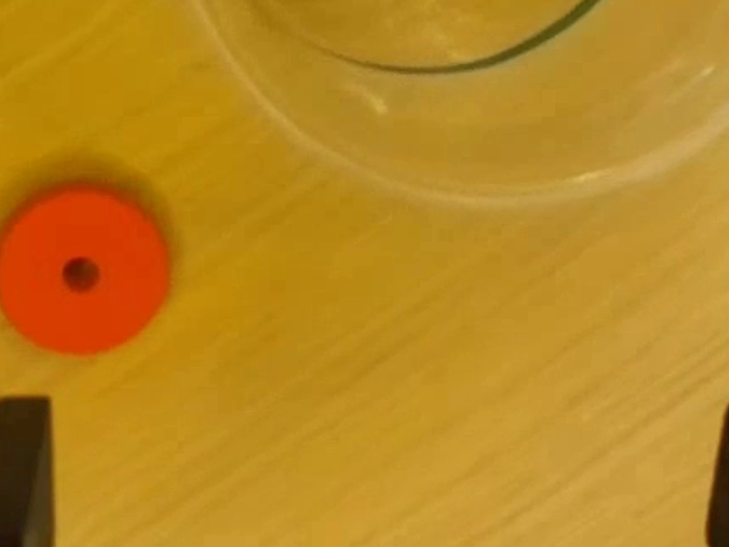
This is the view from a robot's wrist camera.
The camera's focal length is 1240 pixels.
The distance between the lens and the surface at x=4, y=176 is 0.25 m.
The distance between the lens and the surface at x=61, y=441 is 0.27 m.
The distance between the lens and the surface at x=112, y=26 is 0.25 m.
